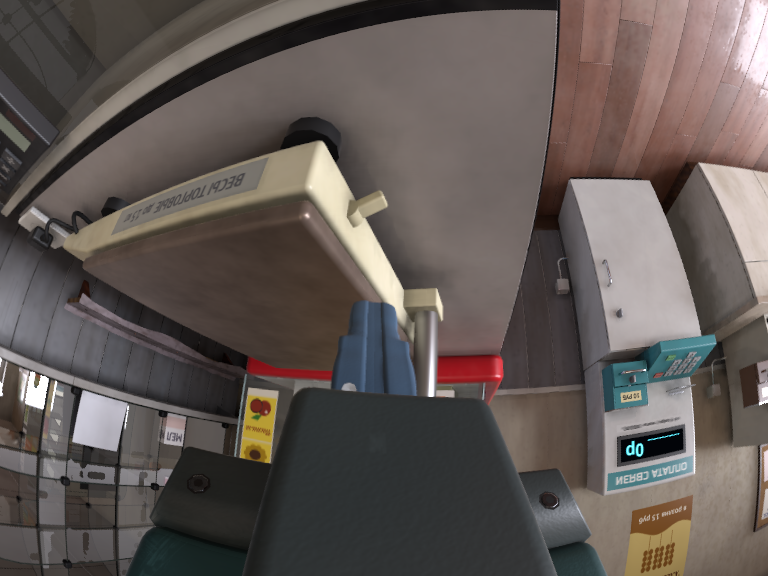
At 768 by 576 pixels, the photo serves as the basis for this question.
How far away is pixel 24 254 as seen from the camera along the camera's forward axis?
610 millimetres

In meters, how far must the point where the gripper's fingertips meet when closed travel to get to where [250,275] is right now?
0.096

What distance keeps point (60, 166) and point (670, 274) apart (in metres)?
1.724

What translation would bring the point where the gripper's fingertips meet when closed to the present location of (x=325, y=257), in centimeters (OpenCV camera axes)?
(-2.7, -3.1, 1.6)

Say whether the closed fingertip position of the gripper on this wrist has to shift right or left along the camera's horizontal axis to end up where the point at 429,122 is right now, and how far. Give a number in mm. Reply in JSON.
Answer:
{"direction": "right", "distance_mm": 34}

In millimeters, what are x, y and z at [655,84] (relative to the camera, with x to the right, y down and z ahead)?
(1051, -788, 820)

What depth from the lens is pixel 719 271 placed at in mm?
951

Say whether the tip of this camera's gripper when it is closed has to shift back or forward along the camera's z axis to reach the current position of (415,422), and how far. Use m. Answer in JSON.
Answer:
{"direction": "back", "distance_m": 0.125}

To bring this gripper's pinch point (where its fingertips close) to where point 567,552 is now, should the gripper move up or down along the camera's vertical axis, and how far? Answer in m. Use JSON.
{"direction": "down", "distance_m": 0.032}

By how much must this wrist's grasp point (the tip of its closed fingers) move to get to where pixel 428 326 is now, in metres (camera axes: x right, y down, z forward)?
(0.051, 0.025, 0.170)

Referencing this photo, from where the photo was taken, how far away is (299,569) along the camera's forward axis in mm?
22

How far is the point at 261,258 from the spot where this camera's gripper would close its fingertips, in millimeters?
77

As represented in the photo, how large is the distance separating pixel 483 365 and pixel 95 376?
1276mm

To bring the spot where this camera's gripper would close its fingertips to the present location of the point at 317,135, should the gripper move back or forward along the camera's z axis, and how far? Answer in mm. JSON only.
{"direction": "forward", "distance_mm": 23}

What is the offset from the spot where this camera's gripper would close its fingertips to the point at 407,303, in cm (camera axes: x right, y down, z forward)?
(3.0, 0.1, 17.3)

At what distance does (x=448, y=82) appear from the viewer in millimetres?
164

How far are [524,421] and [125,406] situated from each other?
1574mm

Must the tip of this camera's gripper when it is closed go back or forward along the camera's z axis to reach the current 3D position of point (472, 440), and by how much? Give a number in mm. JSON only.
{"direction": "back", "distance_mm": 127}

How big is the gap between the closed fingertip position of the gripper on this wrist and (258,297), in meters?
0.120

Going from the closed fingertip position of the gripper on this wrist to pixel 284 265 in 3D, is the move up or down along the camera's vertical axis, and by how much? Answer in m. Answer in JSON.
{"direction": "up", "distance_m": 0.028}
